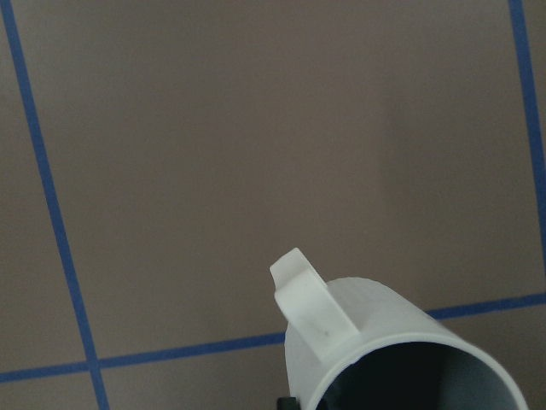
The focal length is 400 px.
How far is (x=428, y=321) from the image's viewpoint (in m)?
0.185

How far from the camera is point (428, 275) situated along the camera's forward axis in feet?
1.081

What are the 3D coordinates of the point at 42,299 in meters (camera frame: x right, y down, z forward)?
(-0.207, 0.082, 0.354)

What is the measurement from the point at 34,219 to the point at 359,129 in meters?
0.290

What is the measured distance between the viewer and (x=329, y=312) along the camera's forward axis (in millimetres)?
154

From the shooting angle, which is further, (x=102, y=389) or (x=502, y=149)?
(x=102, y=389)

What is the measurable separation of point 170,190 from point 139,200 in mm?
28

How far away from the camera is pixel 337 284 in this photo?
0.228 metres

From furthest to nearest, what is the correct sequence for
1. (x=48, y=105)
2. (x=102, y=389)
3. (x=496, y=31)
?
(x=102, y=389) > (x=48, y=105) > (x=496, y=31)

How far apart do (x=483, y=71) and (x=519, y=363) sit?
243mm

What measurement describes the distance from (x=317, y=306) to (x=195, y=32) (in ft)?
0.844

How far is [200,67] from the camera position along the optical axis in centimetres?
32.4

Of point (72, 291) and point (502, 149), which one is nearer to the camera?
point (502, 149)

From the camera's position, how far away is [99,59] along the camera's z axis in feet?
1.077

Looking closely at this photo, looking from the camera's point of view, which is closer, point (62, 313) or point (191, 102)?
point (191, 102)

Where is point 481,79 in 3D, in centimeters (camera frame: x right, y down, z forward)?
(16.3, -10.1, 31.1)

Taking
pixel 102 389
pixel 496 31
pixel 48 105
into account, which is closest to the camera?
pixel 496 31

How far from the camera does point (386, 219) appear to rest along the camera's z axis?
32.7 centimetres

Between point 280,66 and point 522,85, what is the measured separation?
191 mm

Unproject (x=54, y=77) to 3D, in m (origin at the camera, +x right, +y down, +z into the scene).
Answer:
(-0.184, -0.109, 0.332)

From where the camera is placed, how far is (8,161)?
0.343 m

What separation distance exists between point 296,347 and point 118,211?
23.0 cm

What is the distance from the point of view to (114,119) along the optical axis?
33.3cm
